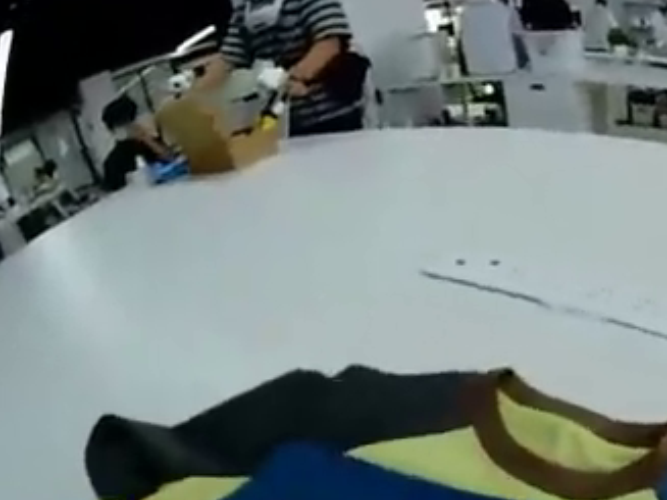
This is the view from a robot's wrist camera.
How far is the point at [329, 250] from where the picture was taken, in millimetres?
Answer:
About 508 millimetres
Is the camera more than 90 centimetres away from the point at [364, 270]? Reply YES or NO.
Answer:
NO
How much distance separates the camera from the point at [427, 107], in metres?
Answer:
About 2.648 metres
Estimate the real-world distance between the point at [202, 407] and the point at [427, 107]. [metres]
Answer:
About 2.659 metres
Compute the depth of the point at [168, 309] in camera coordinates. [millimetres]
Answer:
About 480 millimetres
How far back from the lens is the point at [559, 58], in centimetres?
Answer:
About 182.6 centimetres
